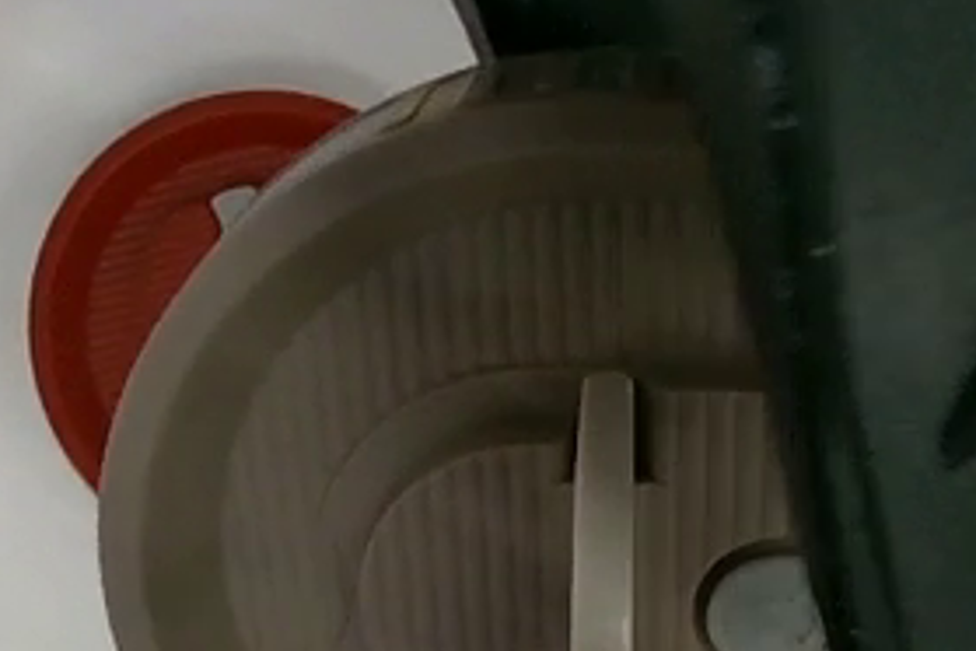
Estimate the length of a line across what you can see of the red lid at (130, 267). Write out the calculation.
Actual size ≈ 8.8 cm
Opposite edges: (42, 394), (252, 92)
Size in pixels = sqrt((252 - 42)^2 + (394 - 92)^2) = 368 px
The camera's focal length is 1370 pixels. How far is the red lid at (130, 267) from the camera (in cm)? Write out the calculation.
Distance from the camera = focal length * actual size / size in pixels = 1370 * 8.8 / 368 = 32.8 cm
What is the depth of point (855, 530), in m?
0.10
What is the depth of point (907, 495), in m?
0.10
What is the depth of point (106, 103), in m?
0.34
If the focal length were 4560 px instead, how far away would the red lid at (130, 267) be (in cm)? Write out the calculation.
Distance from the camera = focal length * actual size / size in pixels = 4560 * 8.8 / 368 = 109.0 cm
